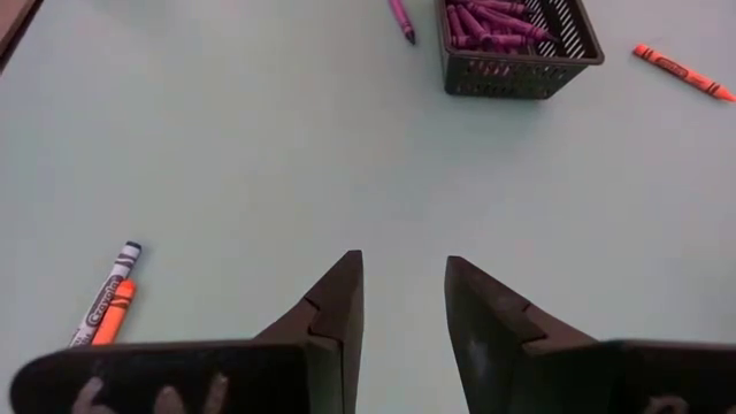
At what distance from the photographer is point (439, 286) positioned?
0.23m

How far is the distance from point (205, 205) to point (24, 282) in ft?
0.34

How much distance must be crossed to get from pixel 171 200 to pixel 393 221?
0.14 meters

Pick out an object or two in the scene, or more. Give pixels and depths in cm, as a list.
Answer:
- orange crayon (113, 315): 20.0 cm
- loose purple crayon (400, 18): 33.0 cm

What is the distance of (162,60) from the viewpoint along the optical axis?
29.4 centimetres

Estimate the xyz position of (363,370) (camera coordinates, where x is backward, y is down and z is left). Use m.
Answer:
(-0.202, 0.088, 0.005)

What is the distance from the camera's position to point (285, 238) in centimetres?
23.4

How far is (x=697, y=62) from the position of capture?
34.1 centimetres

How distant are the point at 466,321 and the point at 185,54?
12.34 inches

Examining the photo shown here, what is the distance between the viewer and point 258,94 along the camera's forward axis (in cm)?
28.5

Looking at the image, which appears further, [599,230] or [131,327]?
[599,230]

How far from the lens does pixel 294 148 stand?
264mm

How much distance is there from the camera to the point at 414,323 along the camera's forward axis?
0.22 m

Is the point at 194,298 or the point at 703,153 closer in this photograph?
the point at 194,298

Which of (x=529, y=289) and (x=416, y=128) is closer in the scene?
(x=529, y=289)

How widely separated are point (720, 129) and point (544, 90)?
15.8 centimetres

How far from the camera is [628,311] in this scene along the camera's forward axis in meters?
0.23

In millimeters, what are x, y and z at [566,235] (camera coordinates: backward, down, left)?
(-250, 17, -130)
